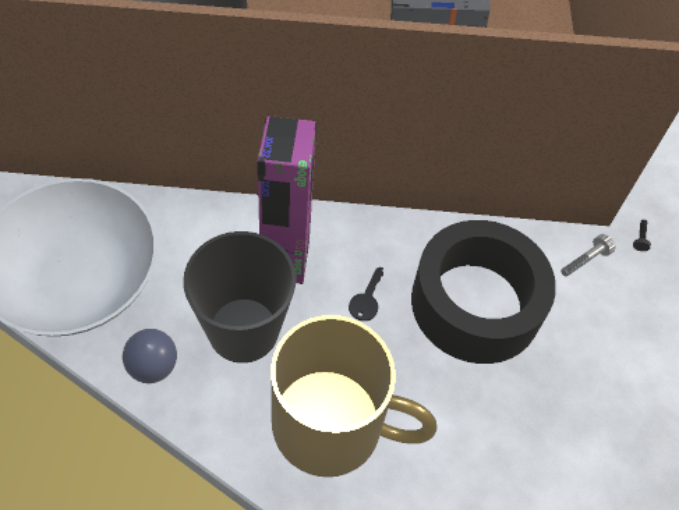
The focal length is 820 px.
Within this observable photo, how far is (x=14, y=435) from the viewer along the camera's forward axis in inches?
55.75

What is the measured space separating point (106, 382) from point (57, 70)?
25.3 centimetres

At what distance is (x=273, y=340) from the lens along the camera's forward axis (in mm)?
661

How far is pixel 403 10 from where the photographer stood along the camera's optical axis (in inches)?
31.71

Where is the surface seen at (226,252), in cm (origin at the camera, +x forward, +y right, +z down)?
(64.9, -9.0, -0.2)

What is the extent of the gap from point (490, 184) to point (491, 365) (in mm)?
156

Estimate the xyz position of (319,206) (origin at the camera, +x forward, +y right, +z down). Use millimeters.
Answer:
(760, -18, -45)

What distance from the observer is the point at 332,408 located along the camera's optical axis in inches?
25.85

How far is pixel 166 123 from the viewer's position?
26.82 inches

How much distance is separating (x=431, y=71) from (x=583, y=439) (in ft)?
1.007

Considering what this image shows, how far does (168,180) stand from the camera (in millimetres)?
752

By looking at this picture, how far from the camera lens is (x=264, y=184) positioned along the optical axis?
596 millimetres

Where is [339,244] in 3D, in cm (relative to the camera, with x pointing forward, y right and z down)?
(74.0, 0.0, -1.0)

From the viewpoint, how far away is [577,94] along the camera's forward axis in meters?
0.623

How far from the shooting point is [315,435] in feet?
1.833
